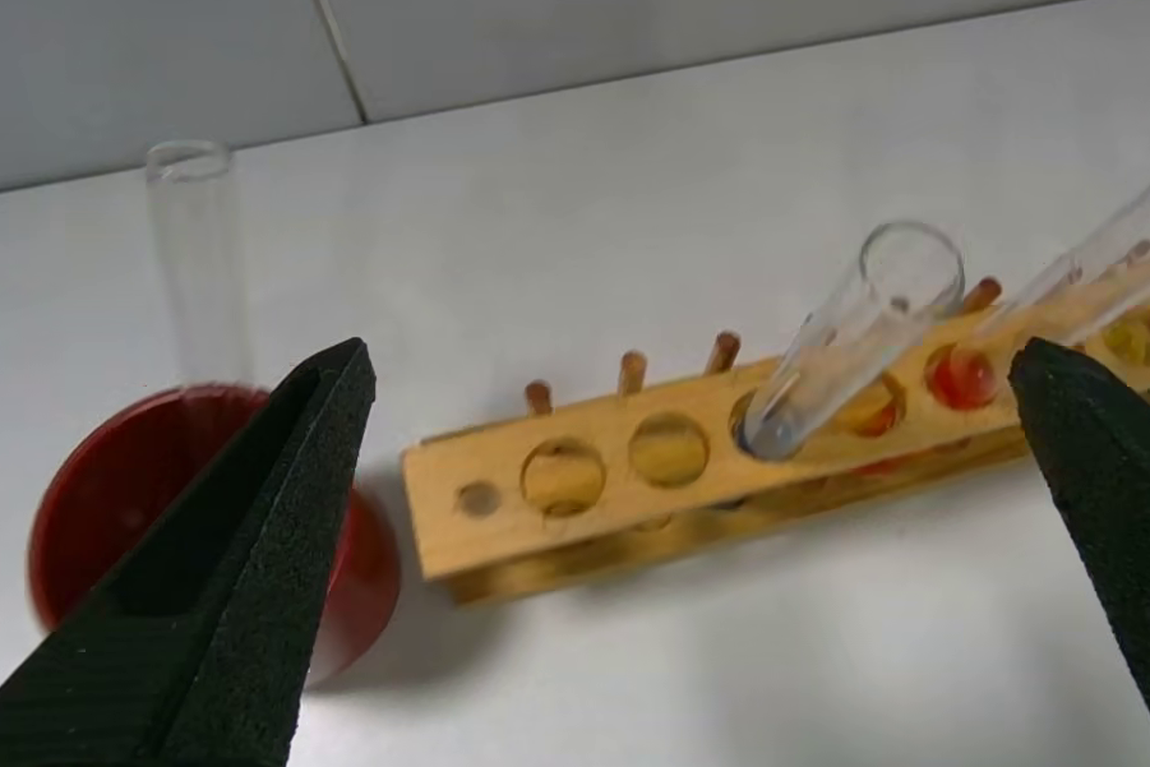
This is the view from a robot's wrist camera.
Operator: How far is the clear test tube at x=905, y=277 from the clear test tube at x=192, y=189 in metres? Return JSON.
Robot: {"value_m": 0.331}
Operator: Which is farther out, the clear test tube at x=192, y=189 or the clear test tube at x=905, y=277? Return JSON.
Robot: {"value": "clear test tube at x=192, y=189"}
